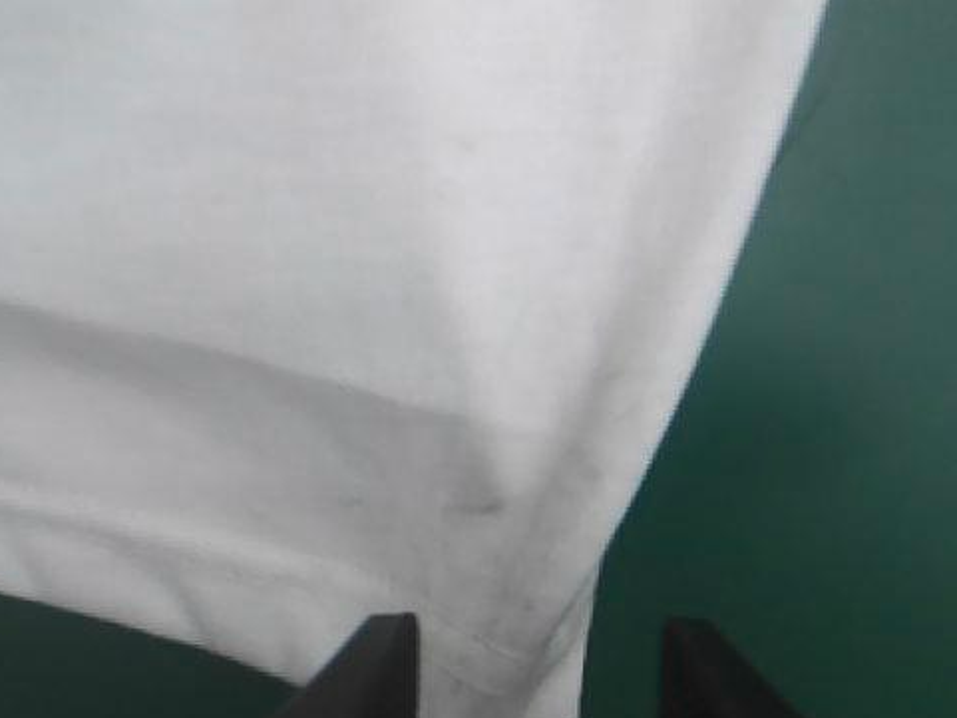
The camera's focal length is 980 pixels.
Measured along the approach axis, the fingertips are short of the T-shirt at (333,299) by 1.6 inches.
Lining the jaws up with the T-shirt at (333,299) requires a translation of 1.2 inches left and 1.6 inches up.
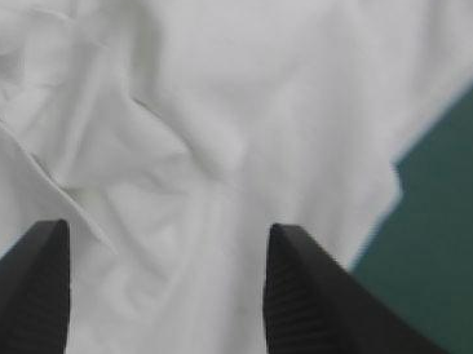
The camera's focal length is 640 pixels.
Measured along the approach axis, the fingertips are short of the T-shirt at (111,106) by 5.1 inches.
